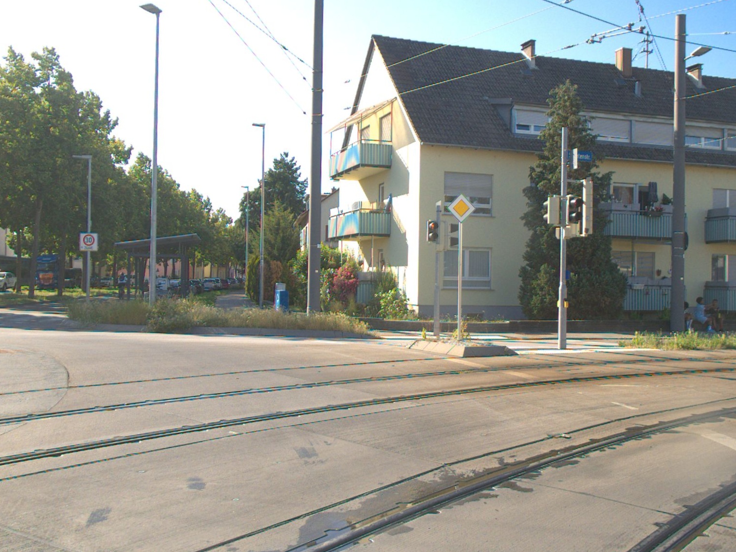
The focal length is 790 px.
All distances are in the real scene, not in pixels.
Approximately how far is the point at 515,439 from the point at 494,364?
608 cm

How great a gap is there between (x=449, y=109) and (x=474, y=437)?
25719mm

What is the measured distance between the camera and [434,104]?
31.8m

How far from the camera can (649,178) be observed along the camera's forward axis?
33209 mm

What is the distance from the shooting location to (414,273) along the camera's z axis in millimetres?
30591

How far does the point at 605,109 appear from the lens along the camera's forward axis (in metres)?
32.5

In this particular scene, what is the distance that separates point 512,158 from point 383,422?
2468 cm

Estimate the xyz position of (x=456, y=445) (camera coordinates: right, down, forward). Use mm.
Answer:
(781, 1430, 6957)

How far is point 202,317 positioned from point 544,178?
43.0 ft

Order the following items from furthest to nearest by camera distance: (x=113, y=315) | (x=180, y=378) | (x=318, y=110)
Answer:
(x=318, y=110), (x=113, y=315), (x=180, y=378)

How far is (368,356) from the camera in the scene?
1385 centimetres

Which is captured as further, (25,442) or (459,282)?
(459,282)

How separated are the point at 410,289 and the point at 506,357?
16.5 m

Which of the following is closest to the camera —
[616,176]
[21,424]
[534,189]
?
[21,424]

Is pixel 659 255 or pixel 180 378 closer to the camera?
pixel 180 378

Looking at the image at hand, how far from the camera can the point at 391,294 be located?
26898 millimetres

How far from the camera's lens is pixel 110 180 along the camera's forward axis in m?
51.4

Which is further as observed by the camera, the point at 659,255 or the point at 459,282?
the point at 659,255

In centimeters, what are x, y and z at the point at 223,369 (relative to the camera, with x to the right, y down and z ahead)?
(-213, 131, 1159)

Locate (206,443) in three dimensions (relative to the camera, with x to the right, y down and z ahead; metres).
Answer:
(-1.42, 1.40, 6.93)

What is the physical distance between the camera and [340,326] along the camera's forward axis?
20.9 meters

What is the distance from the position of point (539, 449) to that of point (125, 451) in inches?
139

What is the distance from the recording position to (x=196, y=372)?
1109cm
